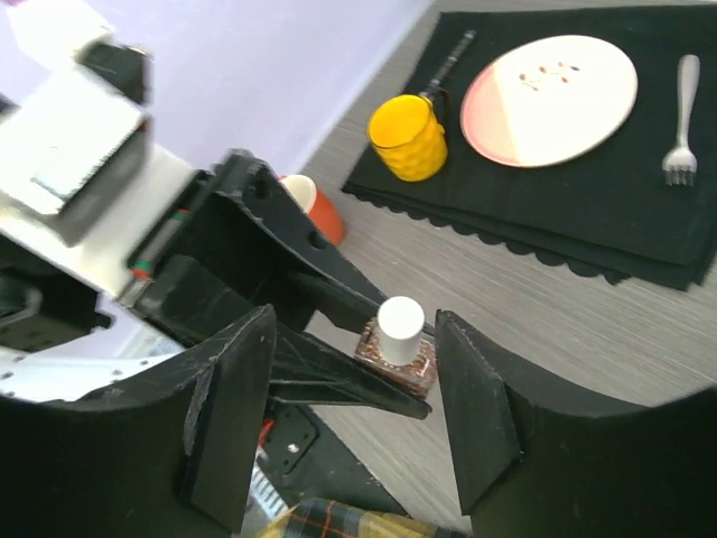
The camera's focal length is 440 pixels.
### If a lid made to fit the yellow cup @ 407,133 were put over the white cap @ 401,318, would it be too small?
no

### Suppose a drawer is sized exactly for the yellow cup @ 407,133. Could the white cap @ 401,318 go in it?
yes

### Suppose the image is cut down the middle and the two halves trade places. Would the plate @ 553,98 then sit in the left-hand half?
yes

